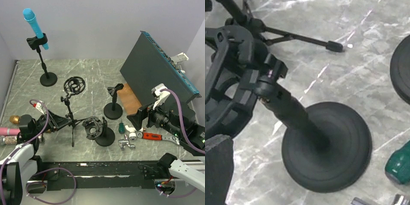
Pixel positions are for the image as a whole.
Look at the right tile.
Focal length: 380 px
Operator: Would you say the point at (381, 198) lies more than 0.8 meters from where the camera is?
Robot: No.
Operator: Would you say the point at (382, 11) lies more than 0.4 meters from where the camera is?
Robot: Yes.
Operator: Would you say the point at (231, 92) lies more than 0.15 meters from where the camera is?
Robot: Yes.
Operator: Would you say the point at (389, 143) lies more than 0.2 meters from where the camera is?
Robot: Yes.
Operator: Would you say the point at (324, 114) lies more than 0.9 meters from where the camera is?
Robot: No.
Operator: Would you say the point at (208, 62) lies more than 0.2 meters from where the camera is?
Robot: Yes.
